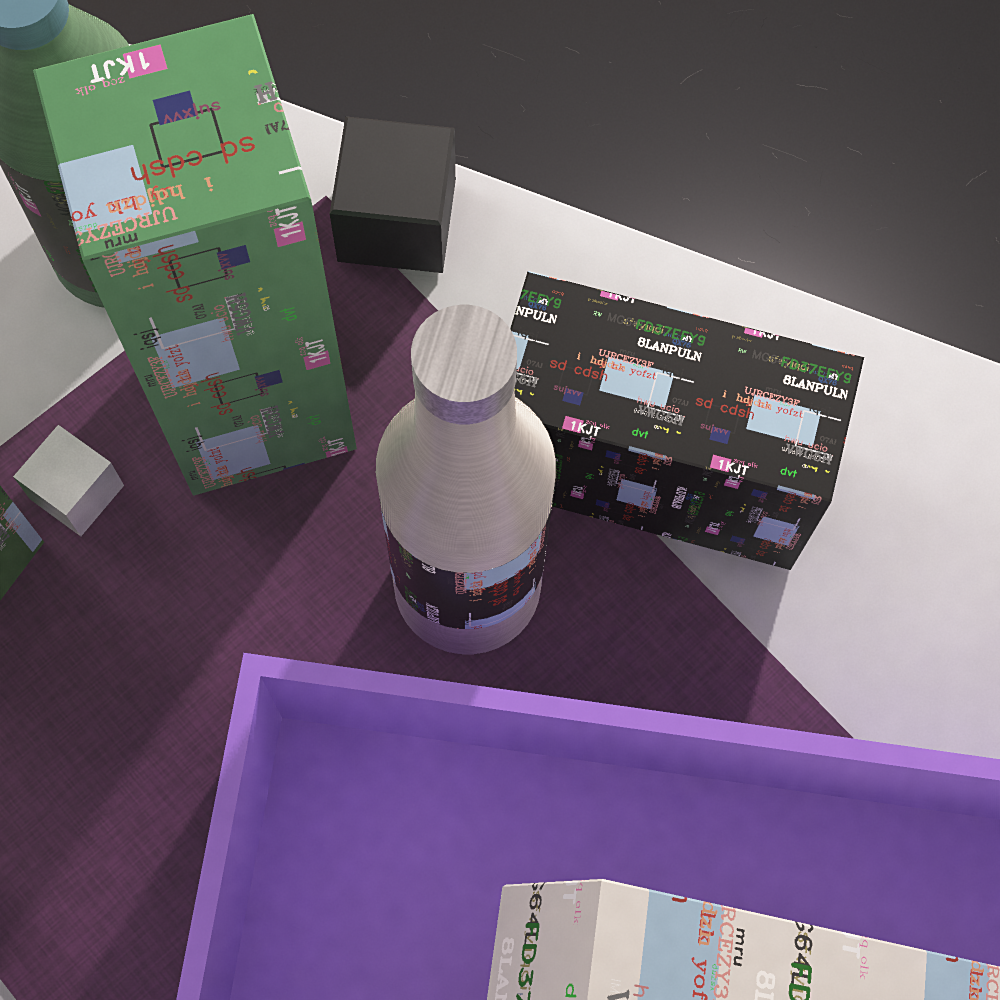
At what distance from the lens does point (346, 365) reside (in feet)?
2.42

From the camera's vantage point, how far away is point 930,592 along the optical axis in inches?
27.91

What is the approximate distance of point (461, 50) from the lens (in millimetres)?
1565

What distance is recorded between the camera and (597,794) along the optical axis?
675 mm

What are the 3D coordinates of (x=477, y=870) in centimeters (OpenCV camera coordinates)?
(-0.9, 14.2, 66.5)

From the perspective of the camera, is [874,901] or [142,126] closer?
[142,126]

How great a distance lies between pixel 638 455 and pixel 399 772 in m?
0.16

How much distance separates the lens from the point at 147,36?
61.64 inches

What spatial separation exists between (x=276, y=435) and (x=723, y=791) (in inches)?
8.84

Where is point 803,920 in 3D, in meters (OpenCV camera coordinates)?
(0.116, 0.161, 0.660)

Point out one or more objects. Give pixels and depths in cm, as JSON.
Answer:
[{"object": "cube", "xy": [69, 480], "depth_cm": 68.8}, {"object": "bottle", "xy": [466, 487], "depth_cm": 53.9}]

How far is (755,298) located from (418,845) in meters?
0.28

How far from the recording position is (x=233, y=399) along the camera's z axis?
2.095 feet

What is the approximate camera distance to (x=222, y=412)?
2.121 ft

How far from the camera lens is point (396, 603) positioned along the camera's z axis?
27.64 inches

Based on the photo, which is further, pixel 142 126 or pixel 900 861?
pixel 900 861

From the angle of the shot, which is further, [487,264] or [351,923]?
[487,264]

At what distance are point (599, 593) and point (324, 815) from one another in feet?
0.47
